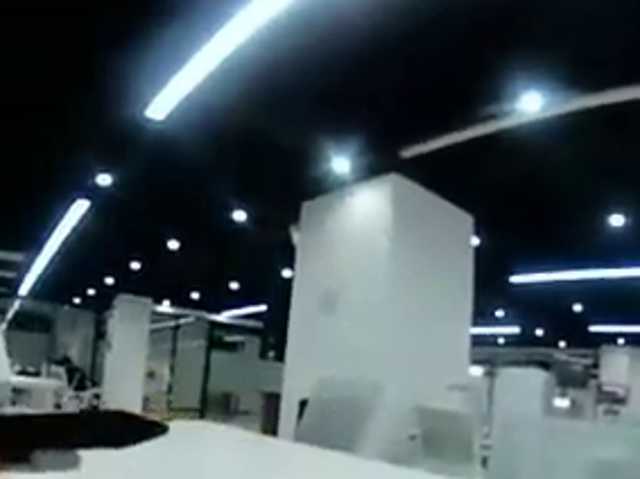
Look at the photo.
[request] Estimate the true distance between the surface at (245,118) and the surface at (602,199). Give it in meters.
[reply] 2.84
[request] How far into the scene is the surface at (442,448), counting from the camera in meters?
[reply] 2.46
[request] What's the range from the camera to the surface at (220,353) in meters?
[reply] 4.60
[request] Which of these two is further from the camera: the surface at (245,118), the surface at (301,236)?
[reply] surface at (301,236)
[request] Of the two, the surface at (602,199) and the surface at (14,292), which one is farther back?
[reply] surface at (14,292)
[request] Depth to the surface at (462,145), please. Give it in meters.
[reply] 3.26
